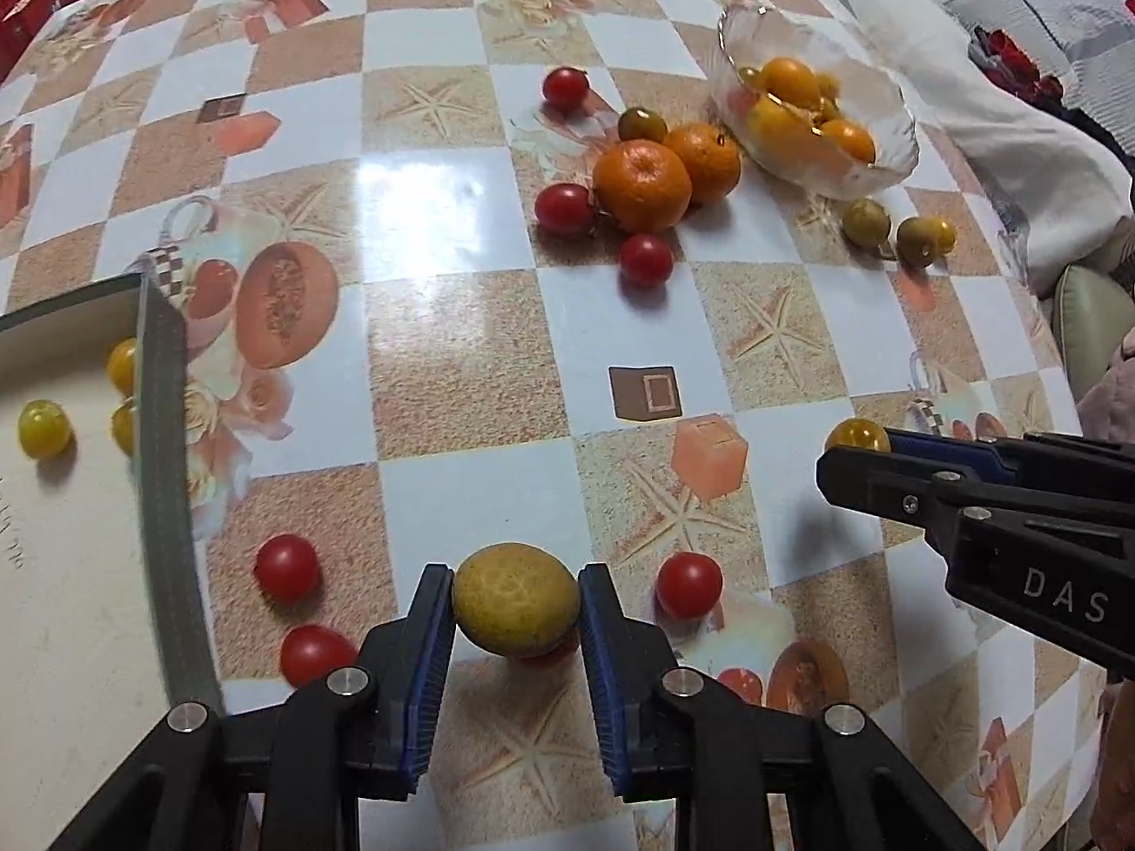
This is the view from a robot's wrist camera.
Prompt: Looking at this photo directly, which side of the picture is the cream tray at (77,632) on, left or right?
Response: left

Prompt: Is it true that the part of the cream tray at (77,632) is anywhere but the right half of the image?
Response: yes

